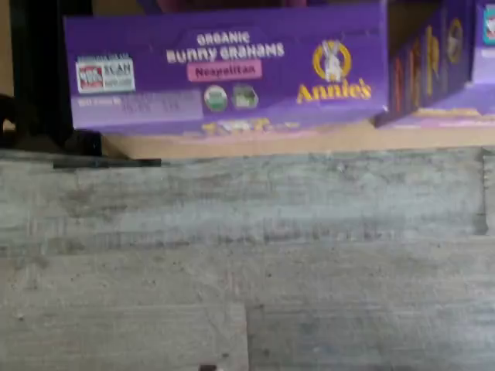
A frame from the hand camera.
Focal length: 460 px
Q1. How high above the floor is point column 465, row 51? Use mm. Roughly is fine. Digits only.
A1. 263

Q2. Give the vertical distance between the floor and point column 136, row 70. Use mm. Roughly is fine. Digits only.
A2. 275

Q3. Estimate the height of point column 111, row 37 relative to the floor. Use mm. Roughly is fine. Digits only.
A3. 276

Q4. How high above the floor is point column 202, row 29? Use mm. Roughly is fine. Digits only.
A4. 275

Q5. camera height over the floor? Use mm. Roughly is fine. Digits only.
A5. 473

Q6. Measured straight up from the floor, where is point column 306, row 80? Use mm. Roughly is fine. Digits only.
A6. 274

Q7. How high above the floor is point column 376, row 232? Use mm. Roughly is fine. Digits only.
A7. 0

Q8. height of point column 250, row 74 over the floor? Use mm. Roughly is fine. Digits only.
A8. 274

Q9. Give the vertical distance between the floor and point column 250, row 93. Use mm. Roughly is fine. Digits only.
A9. 274

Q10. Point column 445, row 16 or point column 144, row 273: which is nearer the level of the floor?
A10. point column 144, row 273

